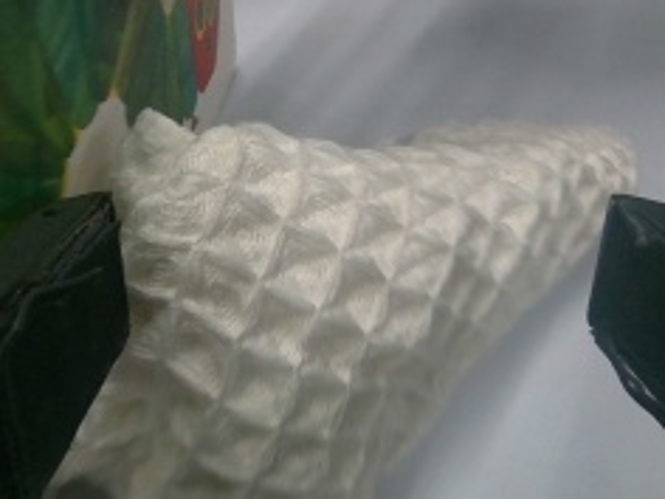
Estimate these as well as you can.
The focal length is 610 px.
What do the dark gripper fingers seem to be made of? They seem to be made of black plastic or rubber, or covered in tape.
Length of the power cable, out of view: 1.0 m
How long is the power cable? The power cable is 1.0 m long.
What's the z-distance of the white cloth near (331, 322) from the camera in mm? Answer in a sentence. The photo places the white cloth near (331, 322) at a depth of 106 mm.
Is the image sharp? No, it looks soft and slightly blurry.
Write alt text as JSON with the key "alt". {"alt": "A white waffle-textured cloth between two black gripper fingers, with a colourful green and red object behind it."}
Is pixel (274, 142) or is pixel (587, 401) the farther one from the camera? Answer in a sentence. Between pixel (274, 142) and pixel (587, 401), the one lying at greater depth is pixel (587, 401).
